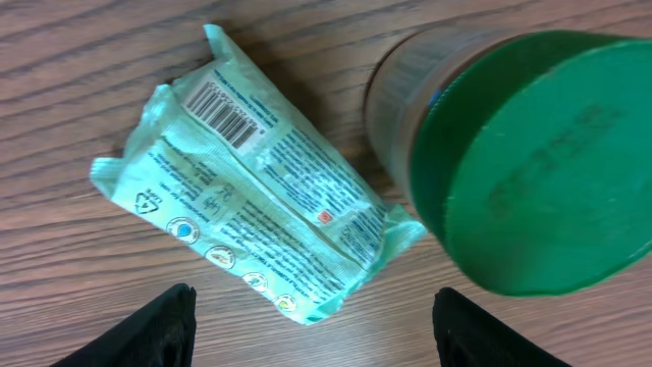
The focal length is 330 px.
1. which is nearer, the teal snack packet near column 251, row 194 or the spot at pixel column 336, row 306
Return JSON.
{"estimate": "teal snack packet near column 251, row 194"}
2. Which sits further from the lens, the spot at pixel column 147, row 170 or the green lid near column 531, row 163? Return JSON.
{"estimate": "spot at pixel column 147, row 170"}
3. Tell me the distance from the viewpoint to the spot at pixel column 454, row 302. Give it in cm. Return JSON.
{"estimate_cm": 8.1}
4. Is the spot at pixel column 394, row 246 nearer to the camera than the spot at pixel column 383, row 151, or the other way round? Return JSON.
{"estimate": "spot at pixel column 383, row 151"}
5. The spot at pixel column 383, row 151 and the spot at pixel column 484, row 208: distance? Give it in cm. Return JSON.
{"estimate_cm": 5.2}
